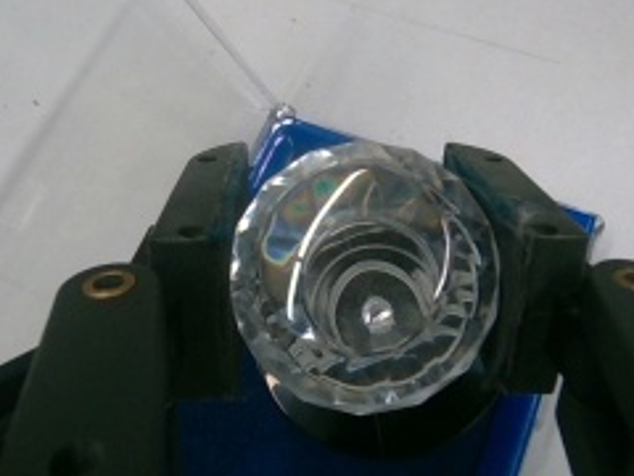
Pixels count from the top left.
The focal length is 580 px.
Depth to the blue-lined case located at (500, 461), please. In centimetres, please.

11.9

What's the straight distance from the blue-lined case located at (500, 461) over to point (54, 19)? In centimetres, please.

18.8

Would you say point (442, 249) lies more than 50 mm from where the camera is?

yes

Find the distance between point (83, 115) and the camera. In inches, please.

7.0

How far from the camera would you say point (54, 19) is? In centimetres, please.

19.1

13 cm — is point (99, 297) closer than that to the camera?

yes

